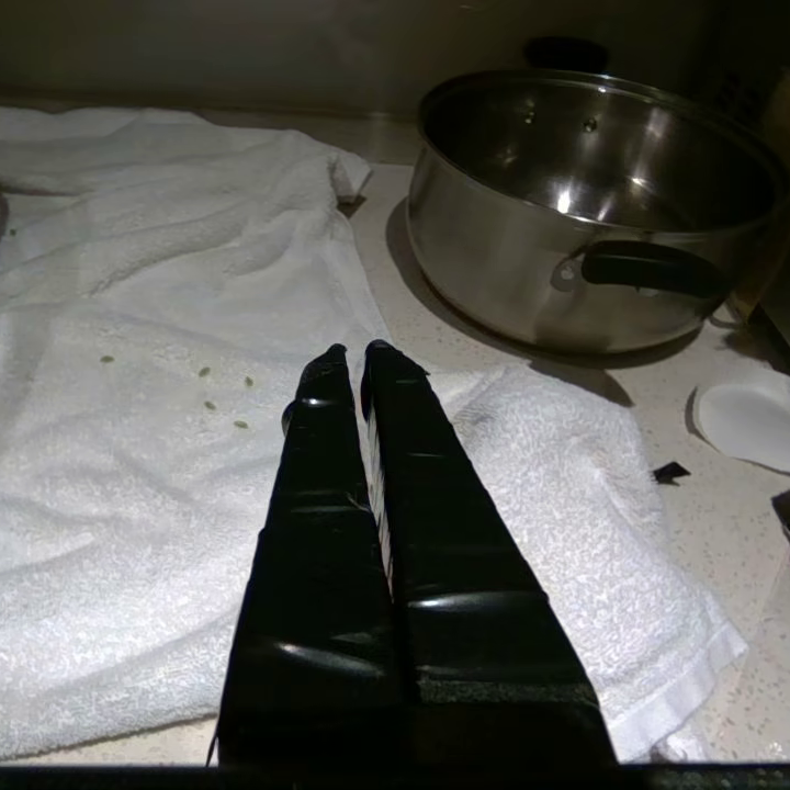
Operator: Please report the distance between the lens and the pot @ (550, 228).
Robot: 41.0 centimetres
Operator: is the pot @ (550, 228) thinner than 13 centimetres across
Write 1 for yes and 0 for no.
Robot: 0
